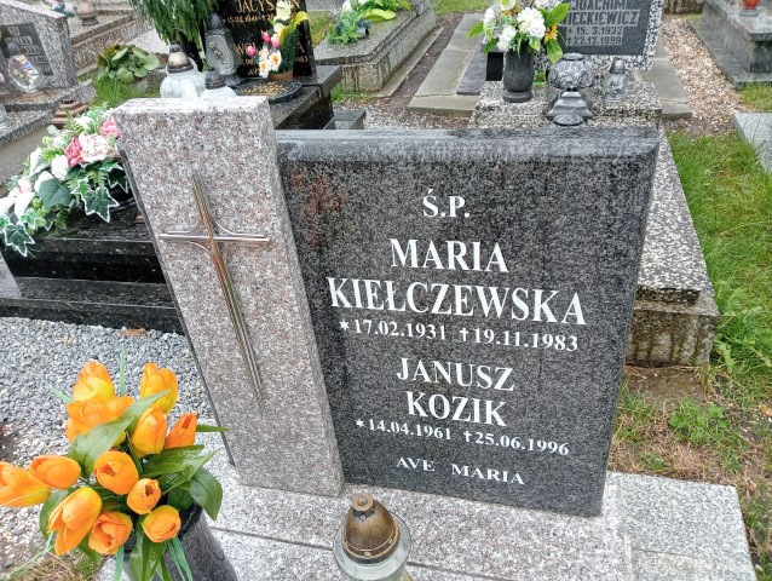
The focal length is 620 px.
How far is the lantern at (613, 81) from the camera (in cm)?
271.0
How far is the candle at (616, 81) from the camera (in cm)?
271.0
